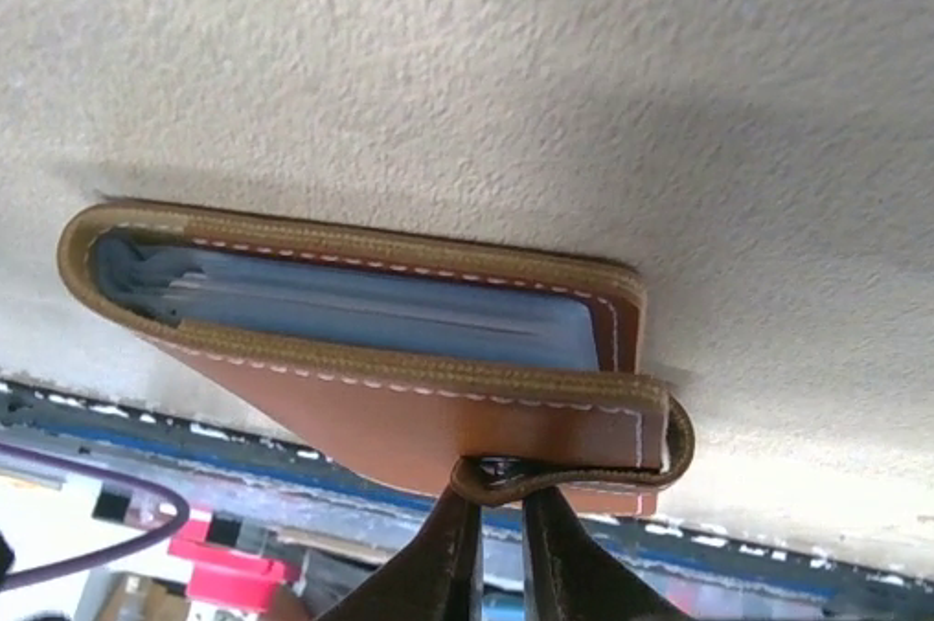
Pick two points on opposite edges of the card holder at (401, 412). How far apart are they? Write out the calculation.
True size: about 6.8 cm
Edges: (124, 326), (671, 399)
Size in pixels = sqrt((671 - 124)^2 + (399 - 326)^2) = 552 px
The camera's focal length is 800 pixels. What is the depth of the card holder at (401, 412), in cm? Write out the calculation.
Distance = focal length * true size / size in pixels = 800 * 6.8 / 552 = 9.9 cm
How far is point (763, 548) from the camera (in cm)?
29.4
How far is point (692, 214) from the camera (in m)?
0.073
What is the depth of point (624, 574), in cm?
9.4
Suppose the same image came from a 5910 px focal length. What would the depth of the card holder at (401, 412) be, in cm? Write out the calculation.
Distance = focal length * true size / size in pixels = 5910 * 6.8 / 552 = 72.8 cm
